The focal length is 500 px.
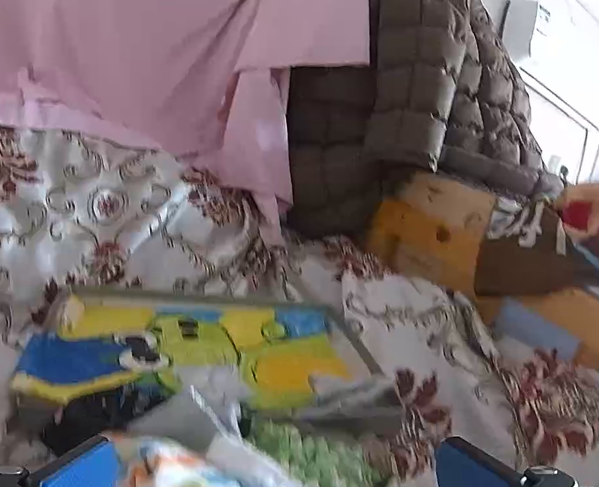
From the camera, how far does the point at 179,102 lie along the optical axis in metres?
1.05

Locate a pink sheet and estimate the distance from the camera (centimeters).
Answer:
(86, 12), 91.7 centimeters

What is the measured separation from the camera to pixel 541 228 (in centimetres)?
60.3

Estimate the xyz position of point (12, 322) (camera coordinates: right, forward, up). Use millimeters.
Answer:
(-339, 512, -83)

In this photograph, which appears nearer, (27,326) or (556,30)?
(27,326)

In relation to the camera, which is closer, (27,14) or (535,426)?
(535,426)

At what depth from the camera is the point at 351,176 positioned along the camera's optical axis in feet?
2.88

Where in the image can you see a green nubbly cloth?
(325, 462)

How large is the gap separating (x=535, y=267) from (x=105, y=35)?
3.070 feet

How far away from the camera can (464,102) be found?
0.92 metres

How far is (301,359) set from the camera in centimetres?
56.5

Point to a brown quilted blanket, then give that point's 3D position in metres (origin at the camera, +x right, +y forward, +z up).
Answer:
(424, 85), at (0.209, 0.792, 0.272)

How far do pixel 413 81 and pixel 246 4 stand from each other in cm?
48.0

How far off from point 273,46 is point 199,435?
786 mm

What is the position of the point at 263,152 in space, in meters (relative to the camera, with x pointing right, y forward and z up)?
(-0.063, 0.873, 0.162)

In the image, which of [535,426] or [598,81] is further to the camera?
[598,81]

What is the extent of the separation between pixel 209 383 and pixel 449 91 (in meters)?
0.65

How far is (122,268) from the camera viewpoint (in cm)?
62.4

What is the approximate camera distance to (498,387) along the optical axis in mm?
471

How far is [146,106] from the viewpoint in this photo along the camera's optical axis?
3.365ft
